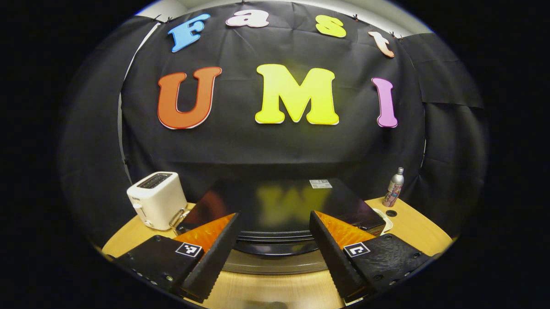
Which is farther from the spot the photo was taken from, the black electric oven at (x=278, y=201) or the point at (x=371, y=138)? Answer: point at (x=371, y=138)
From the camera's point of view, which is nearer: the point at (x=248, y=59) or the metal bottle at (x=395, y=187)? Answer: metal bottle at (x=395, y=187)
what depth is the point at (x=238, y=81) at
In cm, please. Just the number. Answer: 47.9
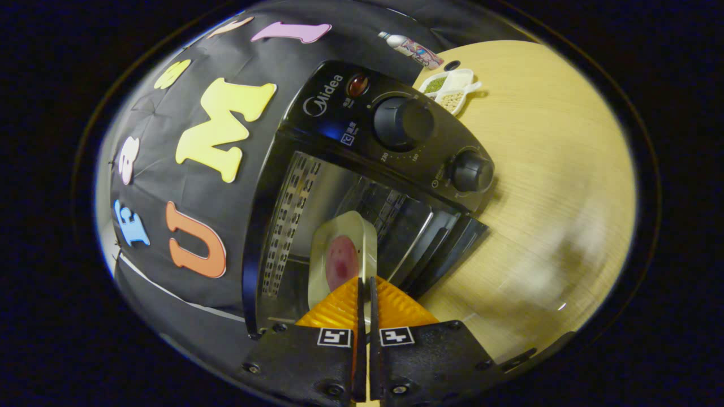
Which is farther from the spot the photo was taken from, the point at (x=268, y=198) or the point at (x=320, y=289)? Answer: point at (x=320, y=289)
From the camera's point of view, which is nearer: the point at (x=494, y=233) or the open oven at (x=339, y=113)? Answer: open oven at (x=339, y=113)
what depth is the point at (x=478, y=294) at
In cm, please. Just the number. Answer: 13.7
